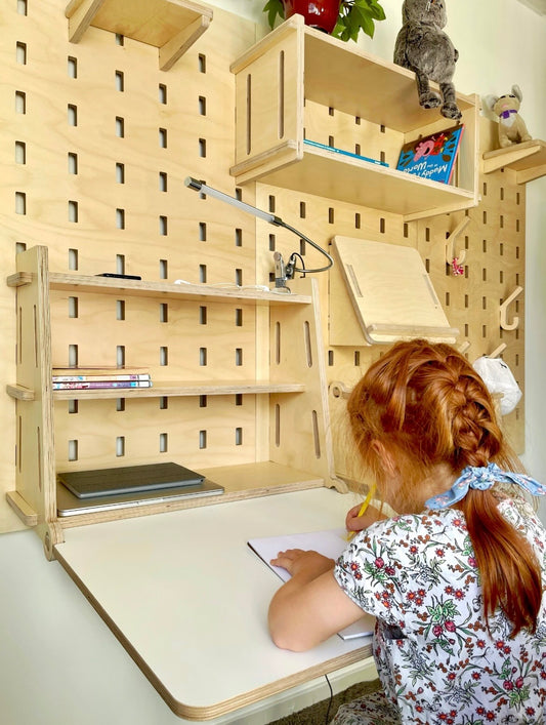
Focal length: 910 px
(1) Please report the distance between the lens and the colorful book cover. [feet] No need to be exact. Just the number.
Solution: 7
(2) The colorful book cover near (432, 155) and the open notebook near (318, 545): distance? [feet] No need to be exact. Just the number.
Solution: 4
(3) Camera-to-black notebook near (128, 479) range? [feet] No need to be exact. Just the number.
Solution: 6
